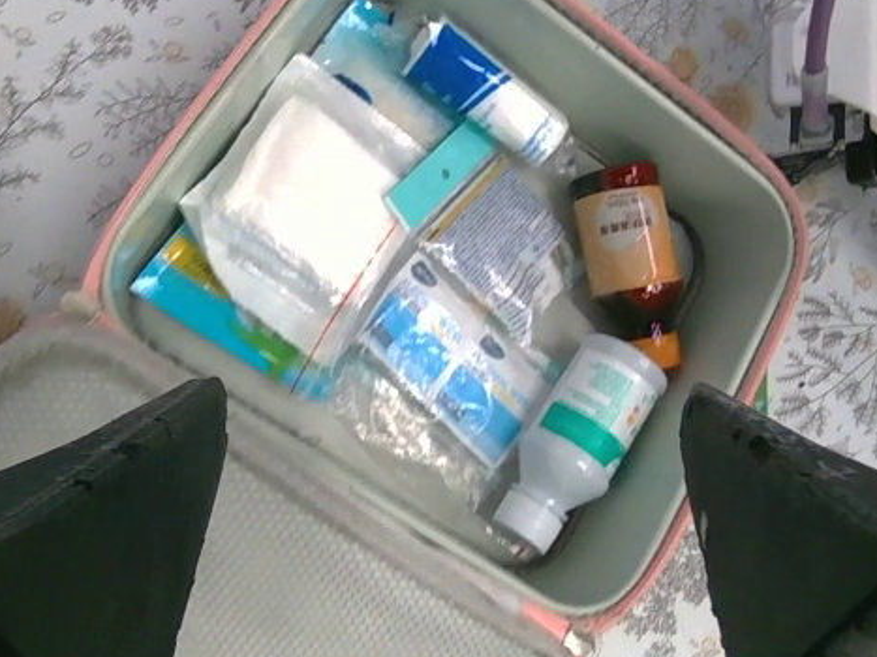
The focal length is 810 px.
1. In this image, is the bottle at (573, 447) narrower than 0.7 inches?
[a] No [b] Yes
[a]
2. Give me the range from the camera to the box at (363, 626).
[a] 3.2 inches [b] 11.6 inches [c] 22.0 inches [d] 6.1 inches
[b]
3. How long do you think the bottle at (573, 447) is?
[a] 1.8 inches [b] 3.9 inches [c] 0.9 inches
[b]
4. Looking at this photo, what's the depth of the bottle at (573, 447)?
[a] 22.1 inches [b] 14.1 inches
[b]
